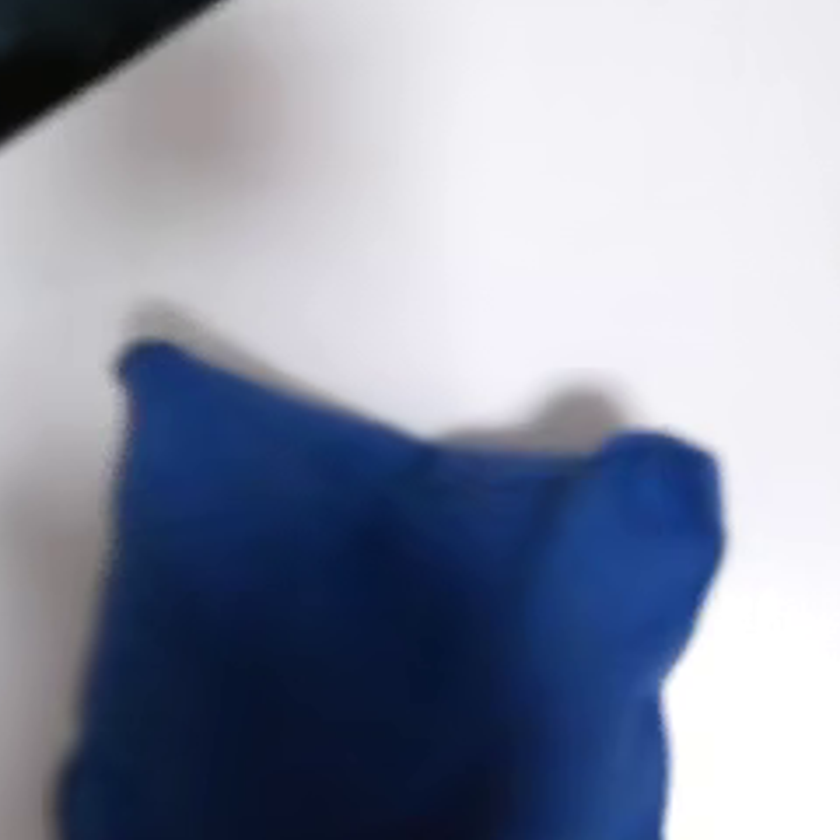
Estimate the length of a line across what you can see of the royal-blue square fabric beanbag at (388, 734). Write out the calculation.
Actual span ~ 8.3 cm
Opposite edges: (84, 687), (665, 777)
Apparent span = sqrt((665 - 84)**2 + (777 - 687)**2) = 588 px
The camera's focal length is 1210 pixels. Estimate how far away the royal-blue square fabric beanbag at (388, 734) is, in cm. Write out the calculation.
Depth = focal length * actual span / apparent span = 1210 * 8.3 / 588 = 17.1 cm
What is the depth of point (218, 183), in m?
0.20
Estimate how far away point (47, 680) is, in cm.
20.0
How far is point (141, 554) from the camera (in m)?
0.17
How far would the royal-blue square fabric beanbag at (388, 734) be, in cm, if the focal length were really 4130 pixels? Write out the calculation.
Depth = focal length * actual span / apparent span = 4130 * 8.3 / 588 = 58.3 cm
